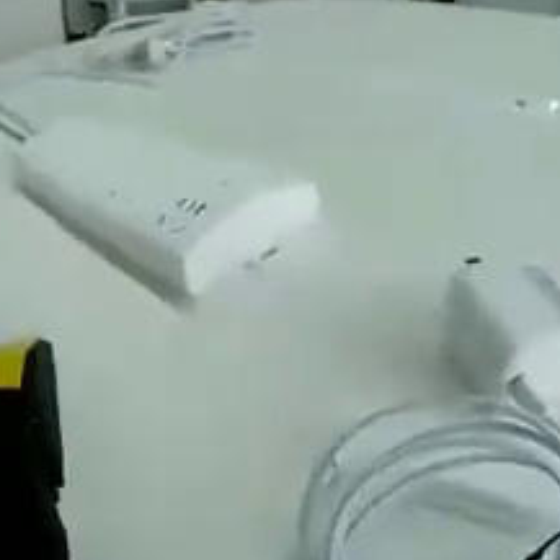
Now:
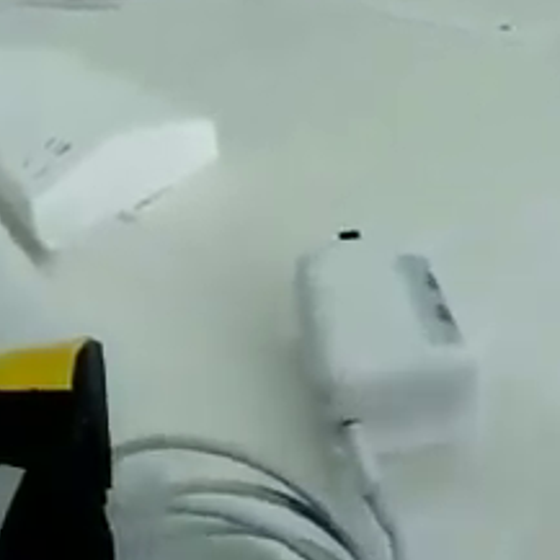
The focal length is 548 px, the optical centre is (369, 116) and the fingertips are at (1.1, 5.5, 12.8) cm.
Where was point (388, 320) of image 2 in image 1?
[531, 306]
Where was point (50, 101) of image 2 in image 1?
[150, 165]
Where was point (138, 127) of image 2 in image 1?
[267, 188]
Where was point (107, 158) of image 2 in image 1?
[247, 215]
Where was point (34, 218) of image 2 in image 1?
[183, 268]
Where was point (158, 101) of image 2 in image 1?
[252, 165]
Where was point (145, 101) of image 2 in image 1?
[240, 165]
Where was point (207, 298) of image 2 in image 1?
[351, 321]
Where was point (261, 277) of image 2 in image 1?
[391, 302]
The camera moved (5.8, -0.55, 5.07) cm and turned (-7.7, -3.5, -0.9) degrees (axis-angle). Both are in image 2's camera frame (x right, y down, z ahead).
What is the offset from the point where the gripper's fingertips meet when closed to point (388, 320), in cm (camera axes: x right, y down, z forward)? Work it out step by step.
In image 1: (531, 306)
Lens distortion: too large to triangulate
Depth ~ 11.7 cm
Right of the camera ~ 0.4 cm
Down from the camera ~ 4.6 cm
Offset = (right, down, depth) - fingertips = (0.4, 4.6, 11.7) - (1.1, 5.5, 12.8) = (-0.7, -0.9, -1.1) cm
Between the fingers? yes
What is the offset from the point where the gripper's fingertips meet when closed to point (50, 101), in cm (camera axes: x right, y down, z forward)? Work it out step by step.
In image 1: (150, 165)
Lens distortion: too large to triangulate
Depth ~ 23.8 cm
Right of the camera ~ -15.8 cm
Down from the camera ~ -0.7 cm
Offset = (right, down, depth) - fingertips = (-15.8, -0.7, 23.8) - (1.1, 5.5, 12.8) = (-16.9, -6.2, 11.0) cm
Between the fingers? no
